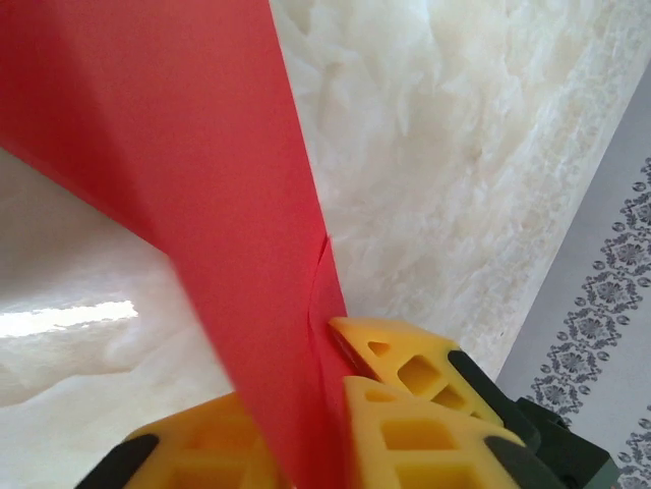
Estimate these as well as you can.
Which is the far one, the point at column 606, row 189 or the point at column 133, row 424?
Answer: point at column 606, row 189
Report the depth value at the point at column 198, row 26. Use inches. Number only.
Answer: 3.5
For this image, is the camera closer to the point at column 87, row 117 or not, when compared with the point at column 192, row 280? Reply YES or NO.
Answer: YES.
How far does the camera sit from the point at column 19, row 371 in inches? Number only.
Answer: 3.7
Tell me how far it is between the point at column 606, row 189 and the point at column 19, row 371. Use inches. Number only.
Answer: 24.9
